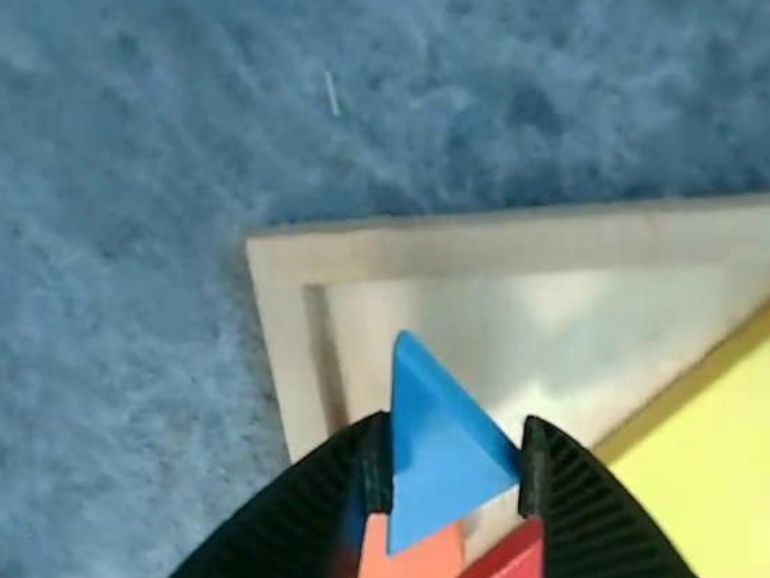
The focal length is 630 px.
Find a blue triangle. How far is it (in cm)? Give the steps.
Position in the image: (455, 458)
Endpoints: (393, 442), (513, 445)
Size in pixels = sqrt((513 - 393)^2 + (445 - 442)^2) = 120 px
True size ≈ 2.2 cm
Depth = focal length * true size / size in pixels = 630 * 2.2 / 120 = 11.6 cm
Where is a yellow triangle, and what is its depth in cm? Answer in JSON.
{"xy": [723, 456], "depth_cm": 12.7}
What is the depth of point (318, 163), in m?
0.115
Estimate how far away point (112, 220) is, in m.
0.122
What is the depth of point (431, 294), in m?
0.124
